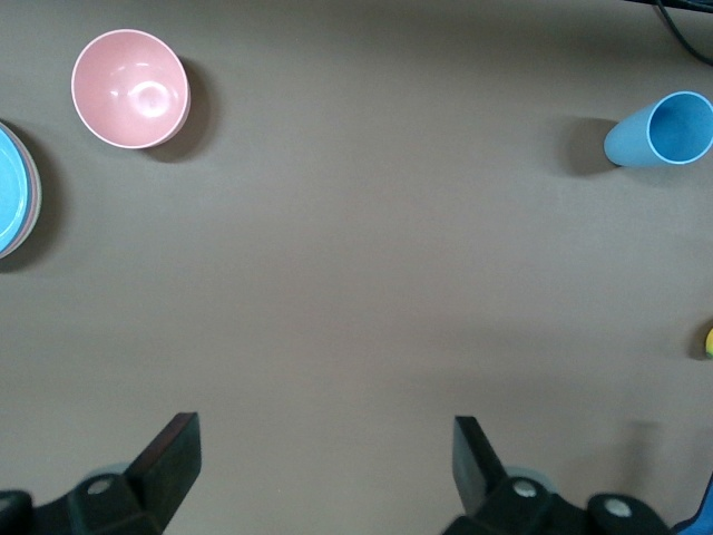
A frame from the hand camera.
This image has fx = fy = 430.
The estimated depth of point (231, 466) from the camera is 610 mm.
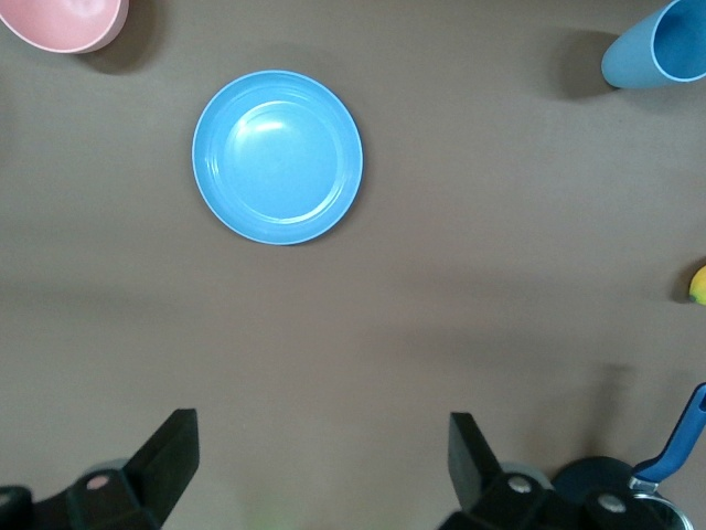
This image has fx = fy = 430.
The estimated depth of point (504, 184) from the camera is 532 mm.
